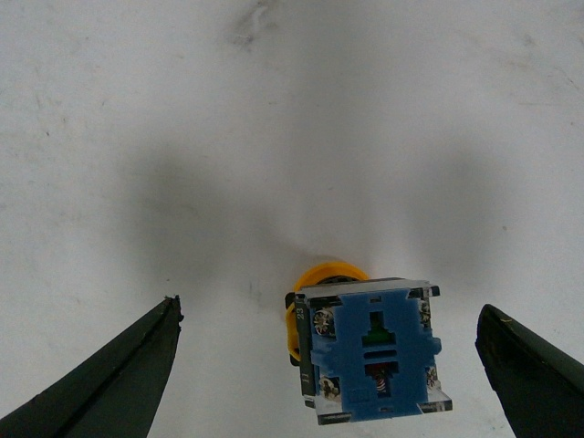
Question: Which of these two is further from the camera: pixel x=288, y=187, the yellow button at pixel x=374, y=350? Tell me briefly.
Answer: Looks like pixel x=288, y=187.

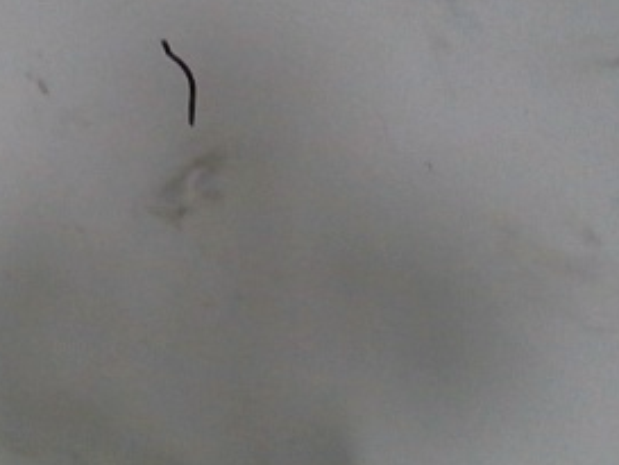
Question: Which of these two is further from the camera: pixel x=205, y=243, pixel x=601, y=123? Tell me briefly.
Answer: Looks like pixel x=601, y=123.

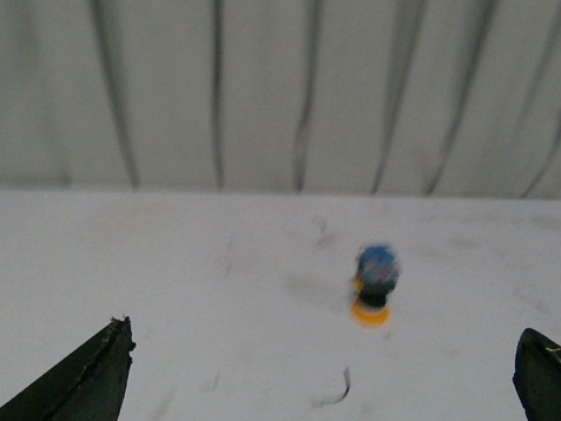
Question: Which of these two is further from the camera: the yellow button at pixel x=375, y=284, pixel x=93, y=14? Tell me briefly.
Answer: Looks like pixel x=93, y=14.

